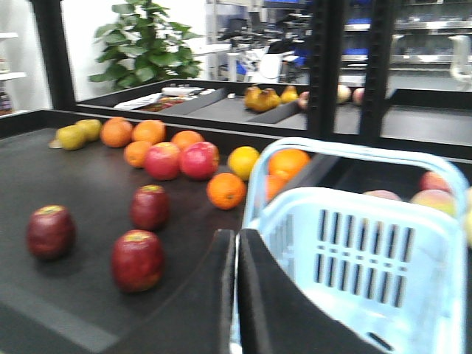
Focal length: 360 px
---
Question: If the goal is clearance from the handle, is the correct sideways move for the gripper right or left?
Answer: left

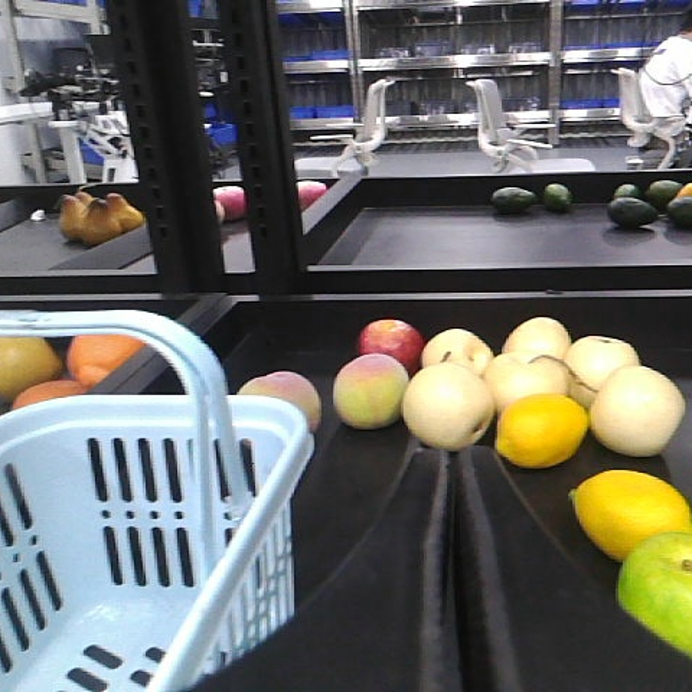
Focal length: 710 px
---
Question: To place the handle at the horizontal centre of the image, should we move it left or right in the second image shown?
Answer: right

